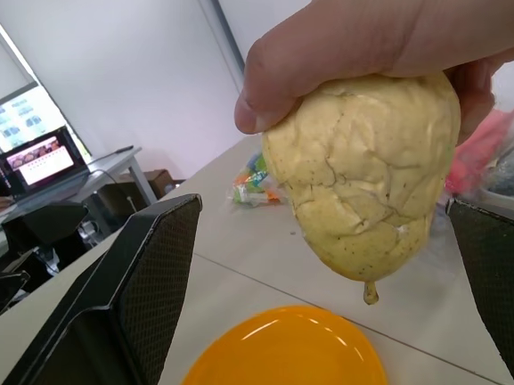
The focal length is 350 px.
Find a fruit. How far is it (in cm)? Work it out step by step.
Position in the image: (368, 182)
Endpoints: (302, 232), (458, 98)
Size in pixels = √((458 - 302)² + (232 - 98)²) = 206 px
Physical size ≈ 6.0 cm
Distance = focal length × physical size / size in pixels = 350 × 6.0 / 206 = 10.2 cm
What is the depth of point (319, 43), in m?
0.089
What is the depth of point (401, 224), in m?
0.100
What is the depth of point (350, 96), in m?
0.096
